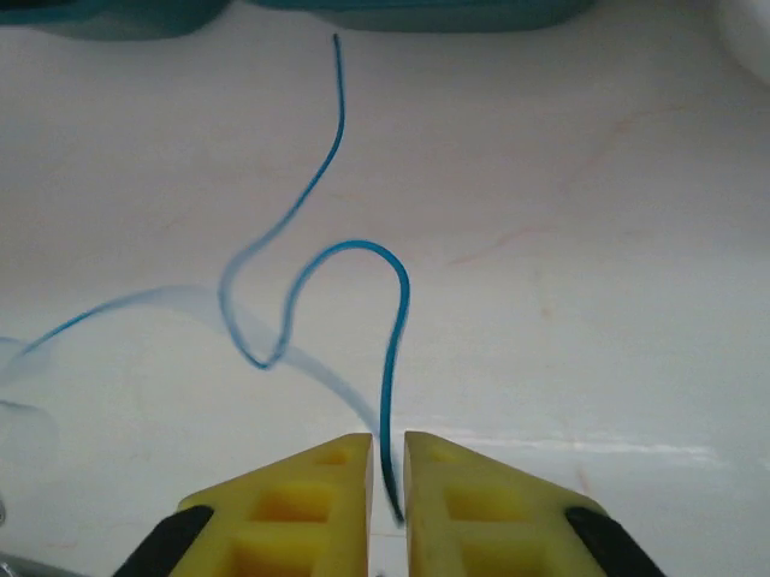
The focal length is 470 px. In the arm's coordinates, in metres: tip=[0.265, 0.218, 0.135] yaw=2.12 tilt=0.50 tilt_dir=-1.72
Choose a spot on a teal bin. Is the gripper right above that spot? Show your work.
Teal bin: pixel (105, 24)
Going straight down, the gripper lands at: (495, 327)
Offset right in the picture ~ -0.165 m
Offset up in the picture ~ 0.129 m
Picture right, in the arm's axes = (cos(yaw), sin(yaw)) = (cos(2.12), sin(2.12)) = (-0.522, 0.853)
Picture up, in the arm's axes = (-sin(yaw), cos(yaw)) = (-0.853, -0.522)
Move = offset right * picture right + offset up * picture up = -0.165 * (-0.522, 0.853) + 0.129 * (-0.853, -0.522) = (-0.024, -0.208) m
Goal = tip + move = (0.265, 0.218) + (-0.024, -0.208) = (0.241, 0.010) m
Distance to move = sqrt((-0.024)**2 + (-0.208)**2) = 0.209 m
Lined up (within 0.02 m)? 0.209 >= 0.02, so no
